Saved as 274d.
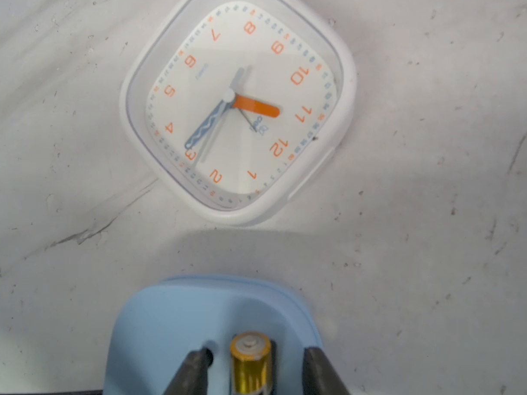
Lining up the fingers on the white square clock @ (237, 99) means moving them 0.8 centimeters to the left and 6.7 centimeters up.
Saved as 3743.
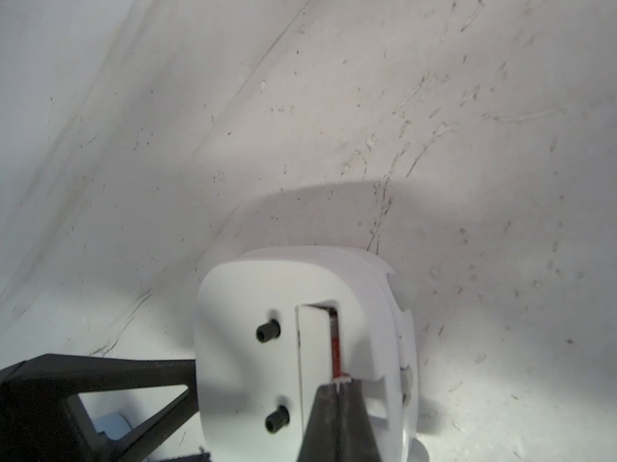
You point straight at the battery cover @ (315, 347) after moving 0.7 centimeters to the left and 0.4 centimeters up.
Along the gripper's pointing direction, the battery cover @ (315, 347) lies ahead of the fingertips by 1.6 centimeters.
